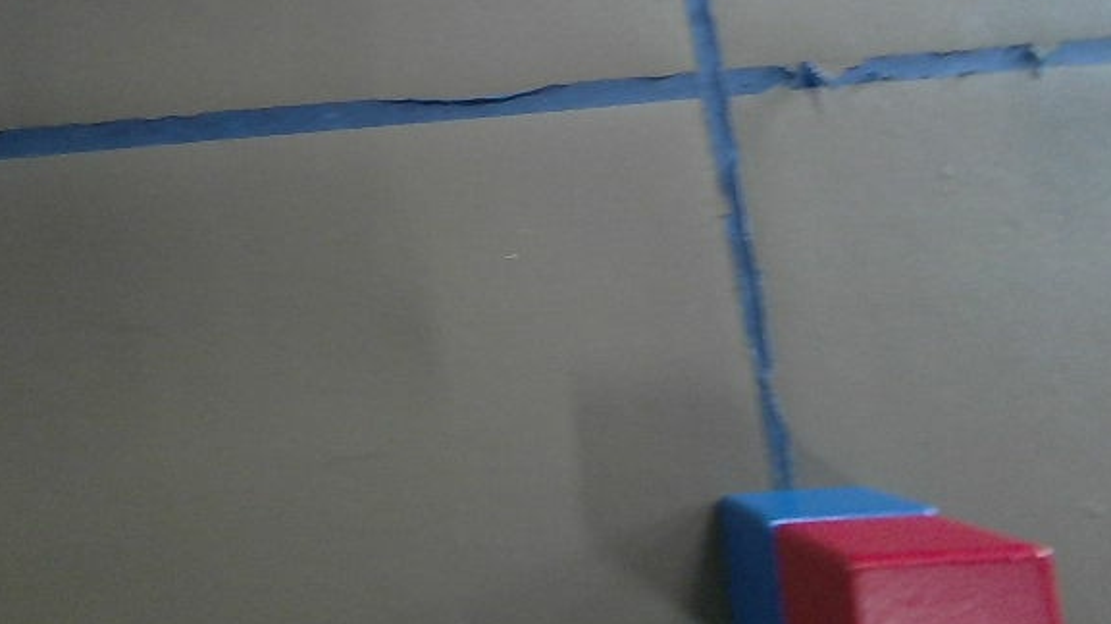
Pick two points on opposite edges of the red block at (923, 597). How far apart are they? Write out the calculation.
Actual span ≈ 6.6 cm
Edge pixels: (784, 597), (1058, 597)
Span in the image = 1058 - 784 = 274 px
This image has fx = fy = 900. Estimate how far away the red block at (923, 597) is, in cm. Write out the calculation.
Depth = focal length × actual span / span in the image = 900 × 6.6 / 274 = 21.7 cm
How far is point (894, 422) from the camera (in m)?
0.310
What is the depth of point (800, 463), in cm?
30.4
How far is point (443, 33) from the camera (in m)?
0.315
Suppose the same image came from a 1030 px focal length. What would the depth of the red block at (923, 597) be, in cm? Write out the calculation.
Depth = focal length × actual span / span in the image = 1030 × 6.6 / 274 = 24.8 cm
